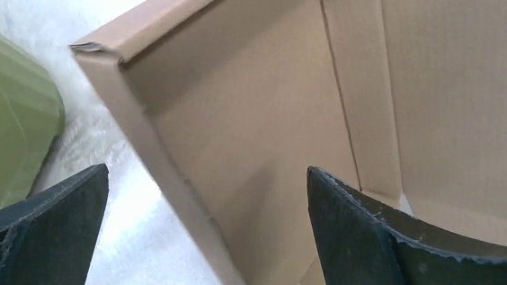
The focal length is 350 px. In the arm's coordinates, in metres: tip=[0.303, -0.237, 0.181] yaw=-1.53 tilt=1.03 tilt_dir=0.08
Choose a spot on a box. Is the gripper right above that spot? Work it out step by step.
Box: pixel (291, 104)
Spot straight below the gripper: (205, 174)
Gap right in the picture ≈ 0.042 m
Gap up in the picture ≈ 0.037 m
Picture right, in the arm's axes = (cos(yaw), sin(yaw)) = (cos(-1.53), sin(-1.53)) = (0.041, -0.999)
Picture up, in the arm's axes = (-sin(yaw), cos(yaw)) = (0.999, 0.041)
Move = gap right × picture right + gap up × picture up = 0.042 × (0.041, -0.999) + 0.037 × (0.999, 0.041) = (0.039, -0.040) m
New position = tip + move = (0.303, -0.237) + (0.039, -0.040) = (0.342, -0.277) m
Length of the move = √(0.039² + (-0.040)²) = 0.056 m
Lined up (within 0.02 m)? 0.056 ≥ 0.02, so no
